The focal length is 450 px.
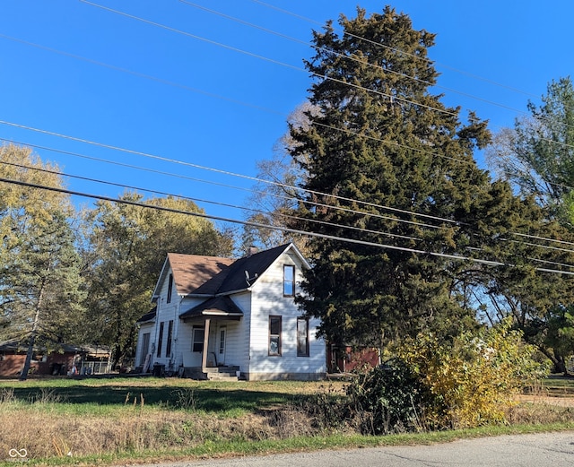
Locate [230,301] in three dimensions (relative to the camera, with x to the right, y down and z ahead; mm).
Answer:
(-3212, 3844, 25250)

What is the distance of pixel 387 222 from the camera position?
500 inches

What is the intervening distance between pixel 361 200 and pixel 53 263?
2372 cm

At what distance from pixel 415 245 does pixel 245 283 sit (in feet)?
44.5

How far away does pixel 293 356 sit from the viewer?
2377 cm

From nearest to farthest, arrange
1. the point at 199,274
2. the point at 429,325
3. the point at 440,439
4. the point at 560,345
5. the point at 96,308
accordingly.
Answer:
the point at 440,439 < the point at 429,325 < the point at 560,345 < the point at 199,274 < the point at 96,308

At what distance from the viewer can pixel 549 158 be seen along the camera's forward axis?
25.3 meters

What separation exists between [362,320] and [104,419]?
690 cm

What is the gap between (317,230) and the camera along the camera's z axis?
13984 mm

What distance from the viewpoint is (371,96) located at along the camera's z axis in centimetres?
1547

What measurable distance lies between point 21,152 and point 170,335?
638 inches

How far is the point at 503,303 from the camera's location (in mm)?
32188

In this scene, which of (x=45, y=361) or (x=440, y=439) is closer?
(x=440, y=439)

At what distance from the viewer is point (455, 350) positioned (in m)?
9.61

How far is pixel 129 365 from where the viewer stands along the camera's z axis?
4178 cm

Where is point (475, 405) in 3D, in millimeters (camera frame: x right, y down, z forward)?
(3956, 3608, 9383)

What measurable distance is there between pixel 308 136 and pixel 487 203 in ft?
18.9

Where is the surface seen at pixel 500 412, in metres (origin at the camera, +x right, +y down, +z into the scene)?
(4.67, 3.92, 9.78)

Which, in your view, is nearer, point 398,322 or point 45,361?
point 398,322

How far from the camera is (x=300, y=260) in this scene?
25.3 meters

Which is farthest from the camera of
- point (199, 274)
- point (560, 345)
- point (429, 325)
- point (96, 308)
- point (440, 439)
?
point (96, 308)

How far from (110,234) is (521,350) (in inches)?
1394

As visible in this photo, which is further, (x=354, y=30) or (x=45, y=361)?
(x=45, y=361)
